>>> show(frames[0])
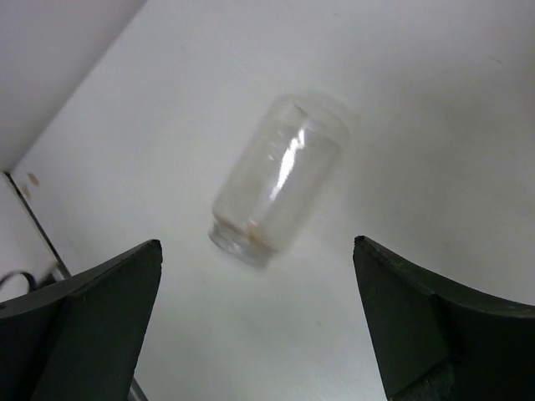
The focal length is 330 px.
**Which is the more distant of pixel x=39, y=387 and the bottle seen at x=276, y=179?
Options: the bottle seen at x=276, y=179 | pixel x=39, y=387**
the bottle seen at x=276, y=179

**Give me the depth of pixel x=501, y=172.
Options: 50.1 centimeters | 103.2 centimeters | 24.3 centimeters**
24.3 centimeters

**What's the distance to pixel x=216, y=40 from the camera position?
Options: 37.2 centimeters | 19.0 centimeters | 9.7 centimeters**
37.2 centimeters

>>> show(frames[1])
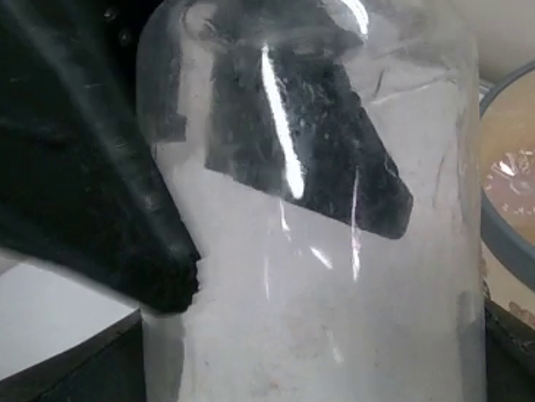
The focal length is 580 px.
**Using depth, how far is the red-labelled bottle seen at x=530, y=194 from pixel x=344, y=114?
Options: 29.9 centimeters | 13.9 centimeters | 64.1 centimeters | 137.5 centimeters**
29.9 centimeters

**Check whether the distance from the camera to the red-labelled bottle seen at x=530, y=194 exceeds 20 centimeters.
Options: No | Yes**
Yes

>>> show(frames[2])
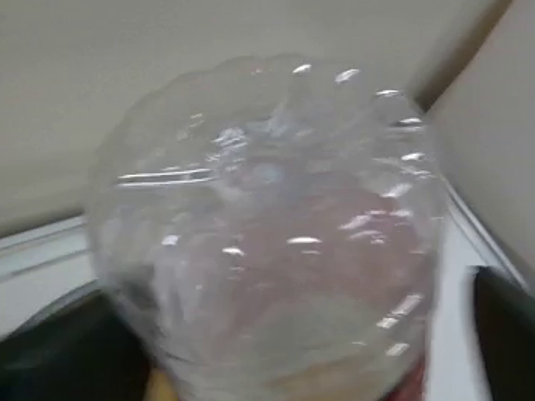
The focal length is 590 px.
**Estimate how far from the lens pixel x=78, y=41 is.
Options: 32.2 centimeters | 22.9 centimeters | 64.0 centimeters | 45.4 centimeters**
45.4 centimeters

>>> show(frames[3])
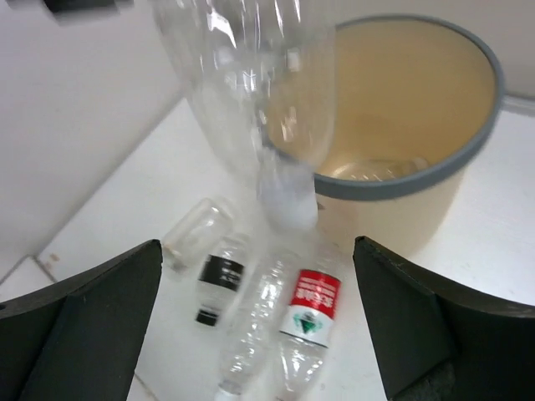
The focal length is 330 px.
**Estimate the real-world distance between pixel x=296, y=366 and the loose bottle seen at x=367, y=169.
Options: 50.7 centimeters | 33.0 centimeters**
33.0 centimeters

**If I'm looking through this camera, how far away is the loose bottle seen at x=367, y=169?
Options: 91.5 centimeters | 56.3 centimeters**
56.3 centimeters

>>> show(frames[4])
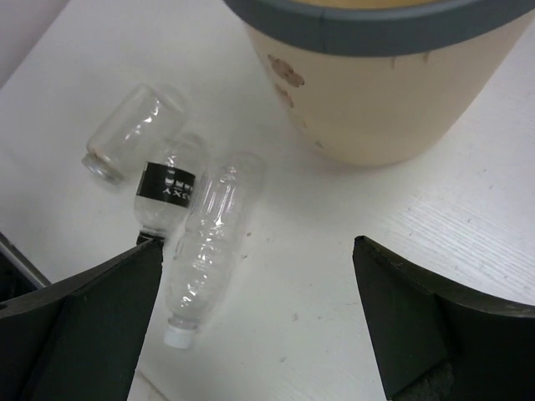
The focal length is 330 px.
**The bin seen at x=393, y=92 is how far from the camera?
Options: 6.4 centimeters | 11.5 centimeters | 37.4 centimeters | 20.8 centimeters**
20.8 centimeters

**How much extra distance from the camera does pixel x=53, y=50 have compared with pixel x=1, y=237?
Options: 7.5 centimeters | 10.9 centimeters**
7.5 centimeters

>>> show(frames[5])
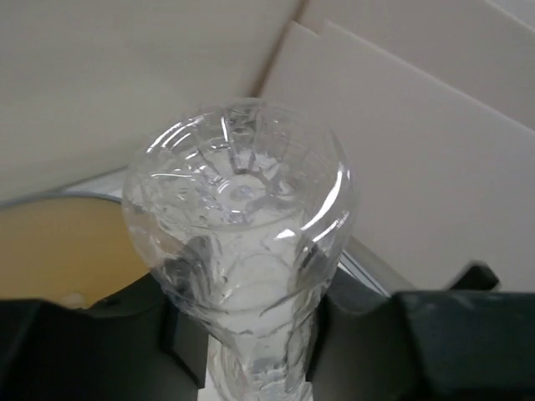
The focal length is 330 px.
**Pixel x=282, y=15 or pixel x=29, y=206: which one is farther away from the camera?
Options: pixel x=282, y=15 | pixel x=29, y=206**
pixel x=282, y=15

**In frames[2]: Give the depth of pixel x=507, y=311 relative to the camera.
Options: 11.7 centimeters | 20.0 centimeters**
11.7 centimeters

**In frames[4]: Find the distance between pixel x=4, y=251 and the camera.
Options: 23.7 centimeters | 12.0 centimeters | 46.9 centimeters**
46.9 centimeters

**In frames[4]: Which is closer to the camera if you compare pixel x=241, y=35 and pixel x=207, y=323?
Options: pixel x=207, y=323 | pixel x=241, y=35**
pixel x=207, y=323

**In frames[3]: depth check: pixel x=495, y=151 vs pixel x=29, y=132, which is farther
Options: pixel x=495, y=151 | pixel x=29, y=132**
pixel x=29, y=132

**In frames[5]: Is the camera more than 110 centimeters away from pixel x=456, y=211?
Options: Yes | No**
No

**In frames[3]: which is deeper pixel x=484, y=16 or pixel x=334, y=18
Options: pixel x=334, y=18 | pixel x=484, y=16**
pixel x=334, y=18

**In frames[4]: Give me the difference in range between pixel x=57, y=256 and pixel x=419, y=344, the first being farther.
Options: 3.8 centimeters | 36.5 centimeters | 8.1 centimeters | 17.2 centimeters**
36.5 centimeters

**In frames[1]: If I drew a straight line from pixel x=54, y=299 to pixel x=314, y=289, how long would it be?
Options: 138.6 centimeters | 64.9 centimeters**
64.9 centimeters

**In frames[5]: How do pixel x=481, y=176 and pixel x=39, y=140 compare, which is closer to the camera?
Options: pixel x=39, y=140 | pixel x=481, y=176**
pixel x=39, y=140

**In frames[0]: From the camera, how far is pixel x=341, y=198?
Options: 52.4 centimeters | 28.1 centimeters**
28.1 centimeters

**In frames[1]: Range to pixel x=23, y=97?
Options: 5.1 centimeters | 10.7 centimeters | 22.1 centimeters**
10.7 centimeters

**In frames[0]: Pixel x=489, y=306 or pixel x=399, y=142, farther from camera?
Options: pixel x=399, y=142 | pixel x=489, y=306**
pixel x=399, y=142

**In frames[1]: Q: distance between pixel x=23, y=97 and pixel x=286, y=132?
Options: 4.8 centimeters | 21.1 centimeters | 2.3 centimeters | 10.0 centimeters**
4.8 centimeters

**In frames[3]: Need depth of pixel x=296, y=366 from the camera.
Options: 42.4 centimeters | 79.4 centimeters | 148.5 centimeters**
42.4 centimeters

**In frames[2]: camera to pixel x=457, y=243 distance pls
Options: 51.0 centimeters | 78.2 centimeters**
78.2 centimeters

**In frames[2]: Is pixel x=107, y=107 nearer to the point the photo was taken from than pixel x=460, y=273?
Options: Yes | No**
Yes

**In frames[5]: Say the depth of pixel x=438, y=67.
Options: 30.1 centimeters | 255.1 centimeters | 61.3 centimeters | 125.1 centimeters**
61.3 centimeters

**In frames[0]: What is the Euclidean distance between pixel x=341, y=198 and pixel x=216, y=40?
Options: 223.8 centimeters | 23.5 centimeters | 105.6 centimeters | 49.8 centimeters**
23.5 centimeters

